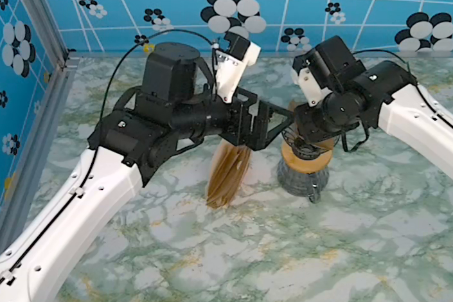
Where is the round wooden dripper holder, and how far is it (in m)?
(306, 166), 0.901 m
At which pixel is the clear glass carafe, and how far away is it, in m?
(311, 185), 0.901 m
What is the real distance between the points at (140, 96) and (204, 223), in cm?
44.7
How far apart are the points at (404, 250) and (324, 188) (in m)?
0.19
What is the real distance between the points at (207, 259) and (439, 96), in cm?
66.5
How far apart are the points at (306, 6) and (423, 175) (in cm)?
48.2
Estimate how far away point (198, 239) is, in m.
0.93
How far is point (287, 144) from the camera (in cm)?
85.4
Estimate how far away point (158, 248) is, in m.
0.91
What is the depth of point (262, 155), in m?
1.04
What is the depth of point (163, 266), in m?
0.88
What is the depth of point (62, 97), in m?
1.17
